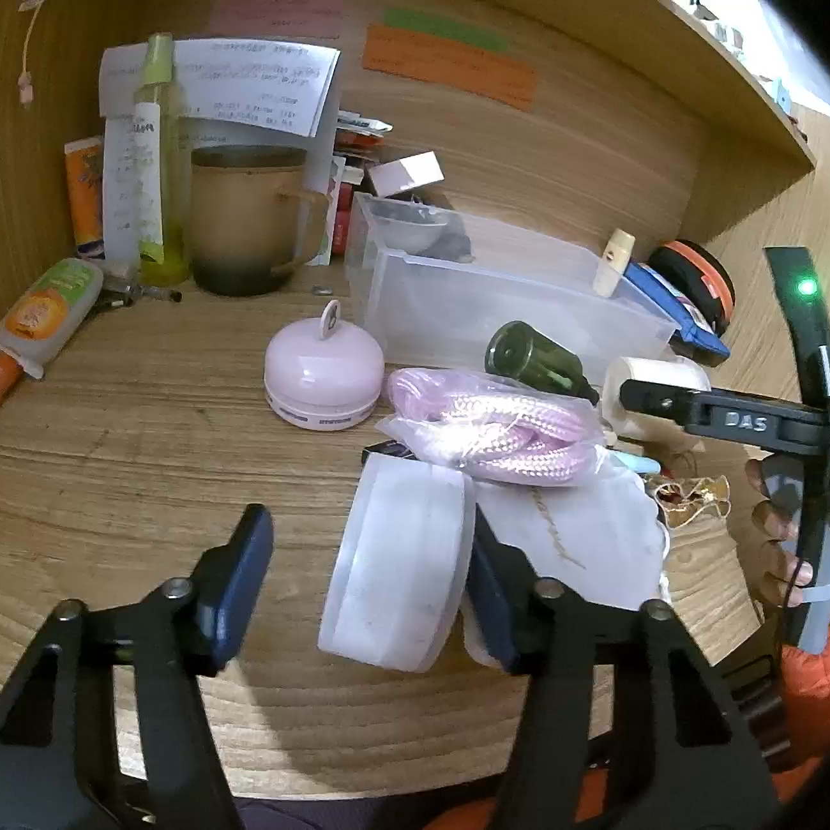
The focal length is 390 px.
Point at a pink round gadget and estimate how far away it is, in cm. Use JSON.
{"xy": [324, 377], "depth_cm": 18.0}
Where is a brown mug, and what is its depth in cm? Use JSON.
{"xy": [255, 218], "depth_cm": 24.4}
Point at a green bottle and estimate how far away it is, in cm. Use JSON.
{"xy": [536, 358], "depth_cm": 20.7}
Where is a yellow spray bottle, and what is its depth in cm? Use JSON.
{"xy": [159, 160], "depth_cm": 21.8}
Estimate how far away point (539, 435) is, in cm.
12.8
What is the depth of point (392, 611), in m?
0.083
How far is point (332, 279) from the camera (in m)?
0.341
